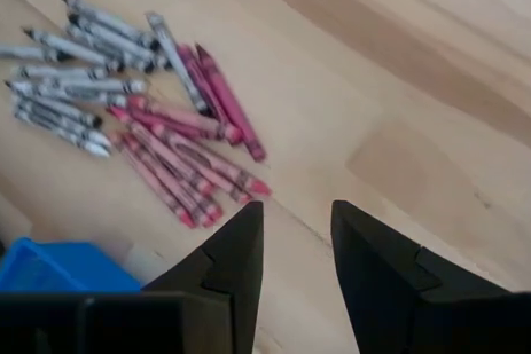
whats the distance to the pink-maroon crayon located at (213, 75) from the gripper fingers
In mm, please. Reply in plain English. Looks like 170 mm.
Calculate the end-effector-frame translation, excluding approach, that aligns the gripper with the grey-white crayon located at (155, 17). In mm, please. Reply in plain English. 90 mm to the left and 52 mm up.
With a tolerance of 21 mm, is the gripper pointed at the pink crayon located at (220, 131)? Nope.
Tell me the distance between the camera and the grey-white crayon located at (155, 17). In mm, please. Reply in plain English. The camera is 265 mm from the grey-white crayon located at (155, 17).
How far must the jaws travel forward to reach the level of the pink crayon located at (220, 131) (mm)? Reply in plain English. 141 mm in the pointing direction.
